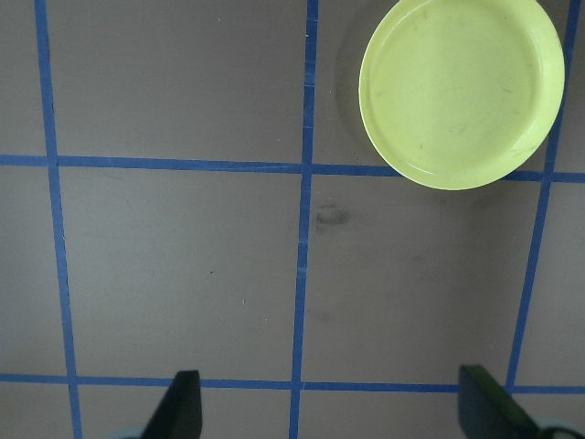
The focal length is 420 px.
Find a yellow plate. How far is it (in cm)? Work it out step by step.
Location: (462, 77)
Endpoints: (359, 94), (561, 94)
Apparent size = 561 - 359 = 202 px
Real size ≈ 18.6 cm
Depth = focal length * real size / apparent size = 420 * 18.6 / 202 = 38.7 cm
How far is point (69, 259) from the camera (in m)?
0.432
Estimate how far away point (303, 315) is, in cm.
45.1
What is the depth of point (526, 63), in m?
0.391
